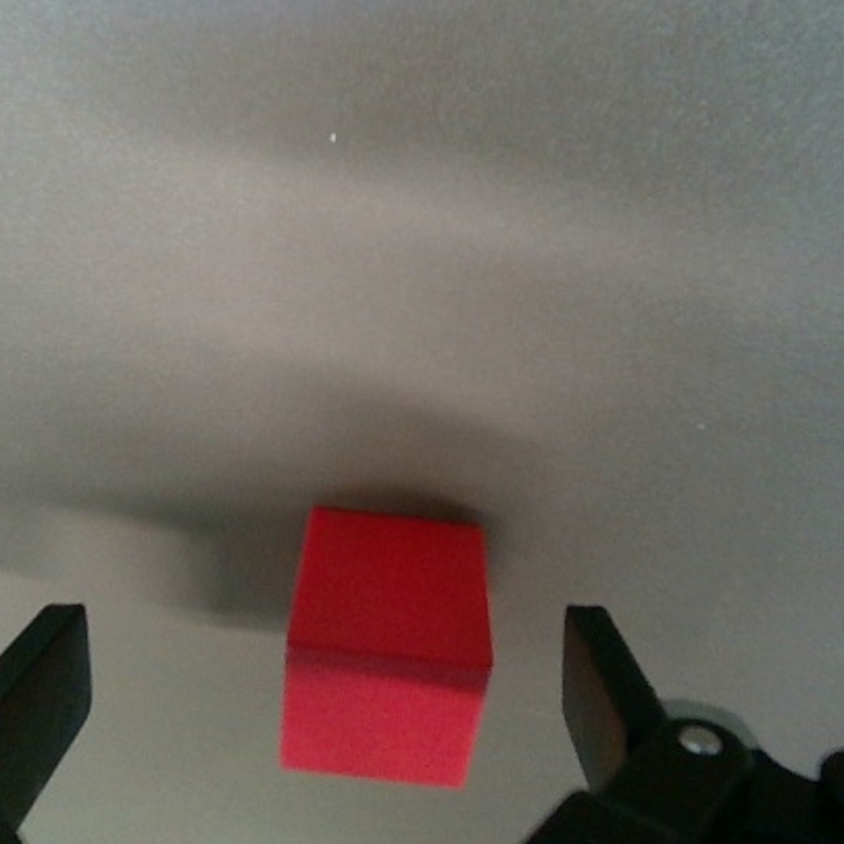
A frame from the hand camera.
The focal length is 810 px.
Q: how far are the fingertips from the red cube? 1.7 inches
